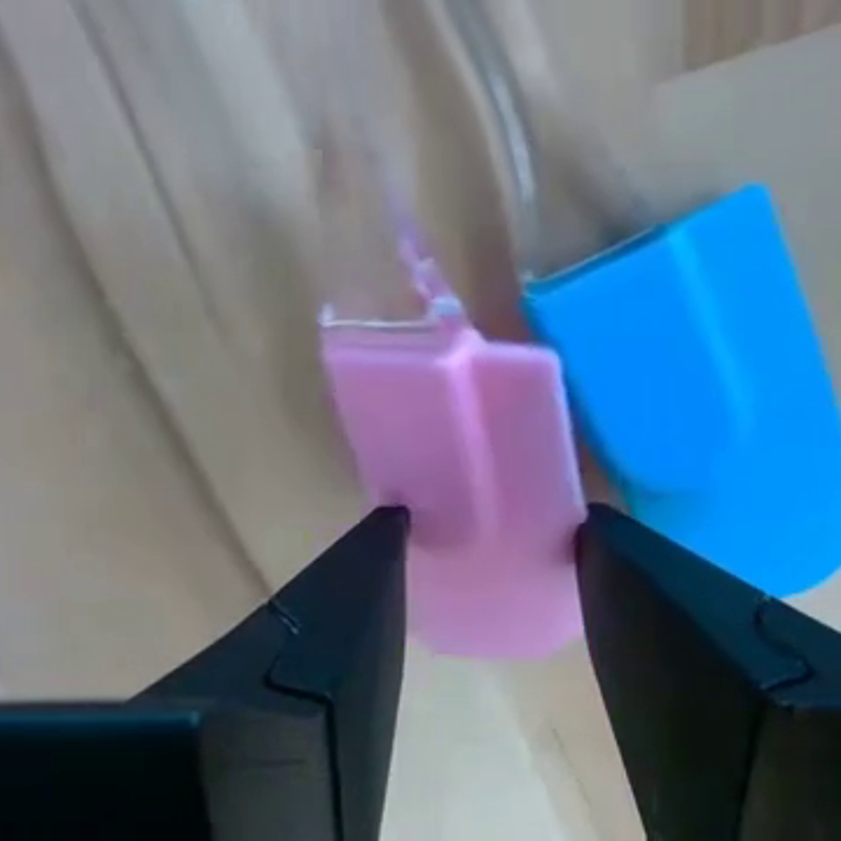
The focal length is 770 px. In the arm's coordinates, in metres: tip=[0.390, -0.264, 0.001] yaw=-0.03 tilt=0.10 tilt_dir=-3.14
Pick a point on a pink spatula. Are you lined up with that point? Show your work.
Pink spatula: pixel (470, 470)
Spot straight below the gripper: (505, 544)
Error right in the picture ≈ -0.004 m
Error up in the picture ≈ 0.014 m
Picture right, in the arm's axes = (cos(yaw), sin(yaw)) = (cos(-0.03), sin(-0.03)) = (1.000, -0.030)
Picture up, in the arm's axes = (-sin(yaw), cos(yaw)) = (0.030, 1.000)
Move = error right * picture right + error up * picture up = -0.004 * (1.000, -0.030) + 0.014 * (0.030, 1.000) = (-0.004, 0.014) m
New position = tip + move = (0.390, -0.264) + (-0.004, 0.014) = (0.386, -0.250) m
Length of the move = sqrt((-0.004)^2 + 0.014^2) = 0.015 m
Lined up (within 0.02 m)? 0.015 < 0.02, so yes
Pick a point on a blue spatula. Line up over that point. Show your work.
Blue spatula: pixel (704, 386)
Spot straight below the gripper: (505, 544)
Error right in the picture ≈ 0.025 m
Error up in the picture ≈ 0.025 m
Picture right, in the arm's axes = (cos(yaw), sin(yaw)) = (cos(-0.03), sin(-0.03)) = (1.000, -0.030)
Picture up, in the arm's axes = (-sin(yaw), cos(yaw)) = (0.030, 1.000)
Move = error right * picture right + error up * picture up = 0.025 * (1.000, -0.030) + 0.025 * (0.030, 1.000) = (0.026, 0.024) m
New position = tip + move = (0.390, -0.264) + (0.026, 0.024) = (0.416, -0.240) m
Length of the move = sqrt(0.026^2 + 0.024^2) = 0.035 m
Lined up before the move (within 0.02 m)? 0.035 >= 0.02, so no
